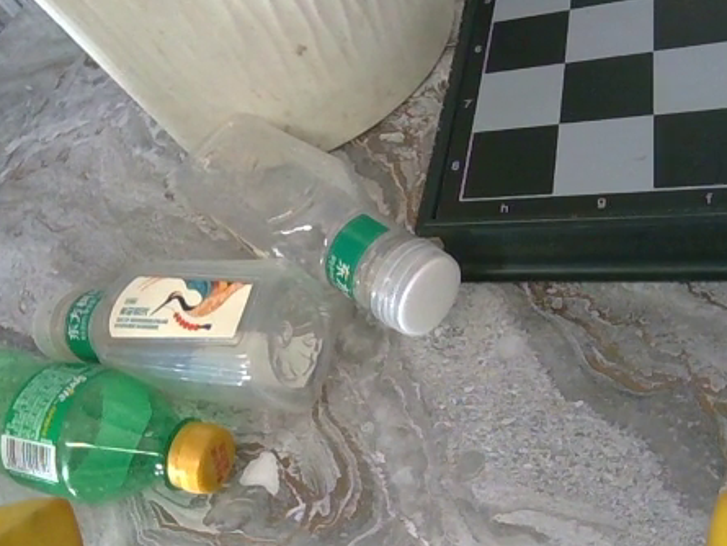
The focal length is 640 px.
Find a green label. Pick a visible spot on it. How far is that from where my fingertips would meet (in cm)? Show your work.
Where the fingertips would meet: pixel (396, 526), depth: about 9.3 cm
Green label: pixel (352, 242), depth: about 28.1 cm
Ahead = object depth - fingertip depth = 28.1 - 9.3 = 18.8 cm
Right of the fingertips: about -1.7 cm
Down from the fingertips: about -5.4 cm
Total distance = sqrt(ahead^2 + right^2 + down^2) = sqrt(18.8^2 + (-1.7)^2 + (-5.4)^2) = 19.6 cm
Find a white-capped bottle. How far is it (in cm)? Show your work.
Location: (286, 198)
Edge pixels: (299, 265), (350, 174)
Size in the image = sqrt((350 - 299)^2 + (265 - 174)^2) = 104 px
True size: about 5.1 cm
Depth = focal length * true size / size in the image = 640 * 5.1 / 104 = 31.4 cm
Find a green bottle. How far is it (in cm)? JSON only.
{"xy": [80, 432], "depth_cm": 27.2}
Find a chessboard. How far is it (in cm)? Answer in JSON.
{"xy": [683, 108], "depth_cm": 26.7}
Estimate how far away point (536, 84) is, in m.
0.30
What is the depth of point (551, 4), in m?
0.33
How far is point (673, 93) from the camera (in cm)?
27.2
